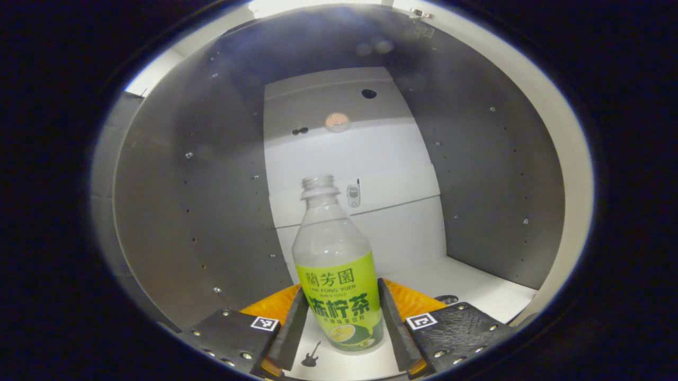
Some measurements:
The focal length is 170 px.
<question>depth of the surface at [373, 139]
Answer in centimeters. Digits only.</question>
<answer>36.0</answer>
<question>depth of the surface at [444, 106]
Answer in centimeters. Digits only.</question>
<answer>22.3</answer>
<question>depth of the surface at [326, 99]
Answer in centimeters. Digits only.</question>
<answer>37.6</answer>
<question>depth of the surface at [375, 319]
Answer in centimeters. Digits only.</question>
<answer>10.4</answer>
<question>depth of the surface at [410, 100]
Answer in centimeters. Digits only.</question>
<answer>33.7</answer>
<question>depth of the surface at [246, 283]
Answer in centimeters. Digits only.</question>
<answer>18.1</answer>
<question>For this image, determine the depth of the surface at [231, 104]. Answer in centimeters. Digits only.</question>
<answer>21.9</answer>
